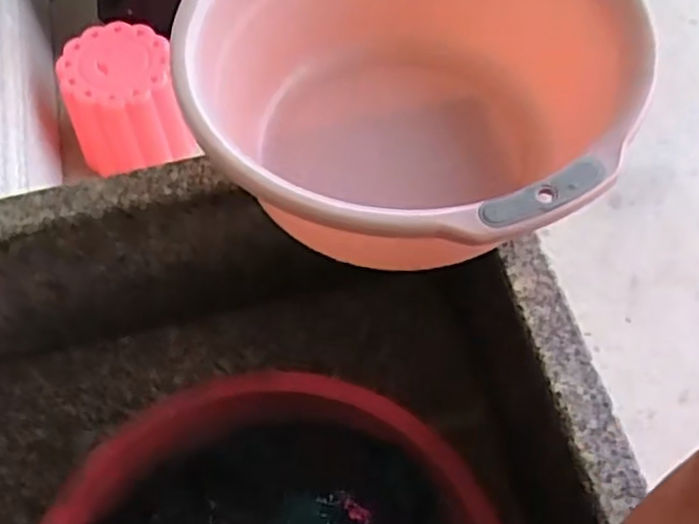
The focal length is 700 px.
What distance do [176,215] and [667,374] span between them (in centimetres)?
106.6

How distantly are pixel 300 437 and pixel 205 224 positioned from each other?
0.691ft

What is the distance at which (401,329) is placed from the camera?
0.73 metres

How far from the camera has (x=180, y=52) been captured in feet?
1.57

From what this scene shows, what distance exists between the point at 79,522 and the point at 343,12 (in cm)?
47.5

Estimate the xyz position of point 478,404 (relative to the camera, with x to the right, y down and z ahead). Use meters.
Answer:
(0.127, 0.144, 0.682)

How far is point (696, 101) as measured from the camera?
1725 millimetres

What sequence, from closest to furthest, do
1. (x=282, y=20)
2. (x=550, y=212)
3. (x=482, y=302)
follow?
1. (x=550, y=212)
2. (x=282, y=20)
3. (x=482, y=302)

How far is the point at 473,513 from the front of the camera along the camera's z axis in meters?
0.53

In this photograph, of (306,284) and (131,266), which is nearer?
(131,266)

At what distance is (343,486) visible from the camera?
56.3 centimetres

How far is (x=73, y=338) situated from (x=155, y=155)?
0.73 m

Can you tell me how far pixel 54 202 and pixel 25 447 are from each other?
27.0 cm

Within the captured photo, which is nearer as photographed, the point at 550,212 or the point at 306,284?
the point at 550,212

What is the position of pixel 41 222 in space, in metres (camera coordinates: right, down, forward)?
(-0.252, -0.029, 0.569)

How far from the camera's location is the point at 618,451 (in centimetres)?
46.4

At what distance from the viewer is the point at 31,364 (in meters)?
0.73

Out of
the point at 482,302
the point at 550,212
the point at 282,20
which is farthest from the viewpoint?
the point at 482,302

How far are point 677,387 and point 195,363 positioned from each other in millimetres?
975

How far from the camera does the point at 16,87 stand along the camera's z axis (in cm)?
124.5

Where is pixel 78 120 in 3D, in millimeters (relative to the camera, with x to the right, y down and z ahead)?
(-525, -262, 1383)

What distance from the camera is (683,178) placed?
5.241 feet

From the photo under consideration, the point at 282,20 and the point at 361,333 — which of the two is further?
the point at 361,333
